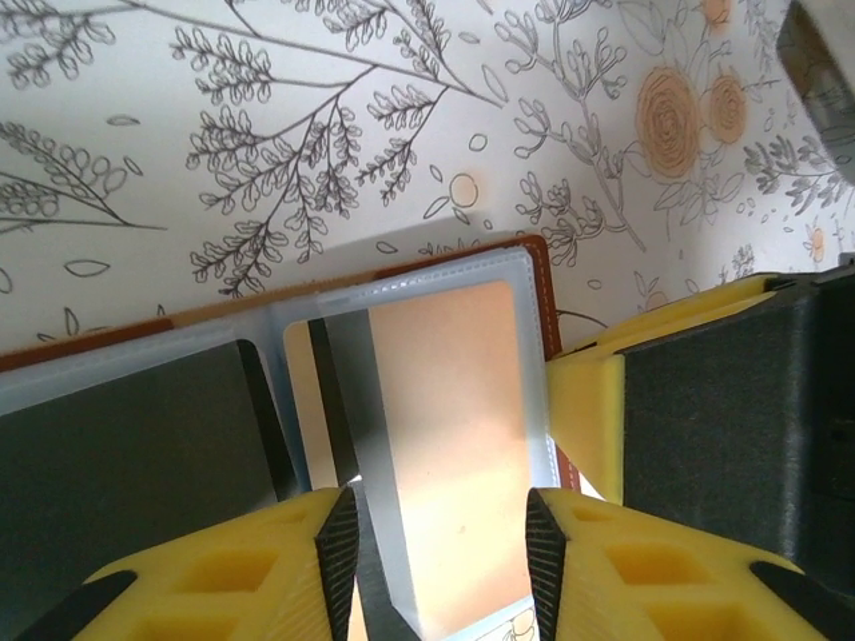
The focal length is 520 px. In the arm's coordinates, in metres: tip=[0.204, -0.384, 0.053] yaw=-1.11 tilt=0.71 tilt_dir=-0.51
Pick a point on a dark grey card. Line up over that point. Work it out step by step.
Dark grey card: at (135, 456)
Going straight down, the gripper lands at: (363, 465)
Offset right in the picture ≈ -0.046 m
Offset up in the picture ≈ 0.011 m
Picture right, in the arm's axes = (cos(yaw), sin(yaw)) = (cos(-1.11), sin(-1.11)) = (0.445, -0.896)
Picture up, in the arm's axes = (-sin(yaw), cos(yaw)) = (0.896, 0.445)
Move = offset right × picture right + offset up × picture up = -0.046 × (0.445, -0.896) + 0.011 × (0.896, 0.445) = (-0.011, 0.046) m
New position = tip + move = (0.204, -0.384) + (-0.011, 0.046) = (0.193, -0.338) m
Distance to move = √((-0.011)² + 0.046²) = 0.047 m
Lined up already (within 0.02 m)? 0.047 ≥ 0.02, so no
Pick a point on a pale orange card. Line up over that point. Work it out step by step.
Pale orange card: at (454, 402)
Going straight down, the gripper lands at: (363, 465)
Offset right in the picture ≈ 0.025 m
Offset up in the picture ≈ 0.011 m
Picture right, in the arm's axes = (cos(yaw), sin(yaw)) = (cos(-1.11), sin(-1.11)) = (0.445, -0.896)
Picture up, in the arm's axes = (-sin(yaw), cos(yaw)) = (0.896, 0.445)
Move = offset right × picture right + offset up × picture up = 0.025 × (0.445, -0.896) + 0.011 × (0.896, 0.445) = (0.021, -0.018) m
New position = tip + move = (0.204, -0.384) + (0.021, -0.018) = (0.225, -0.402) m
Distance to move = √(0.021² + (-0.018)²) = 0.028 m
Lined up already (within 0.02 m)? 0.028 ≥ 0.02, so no
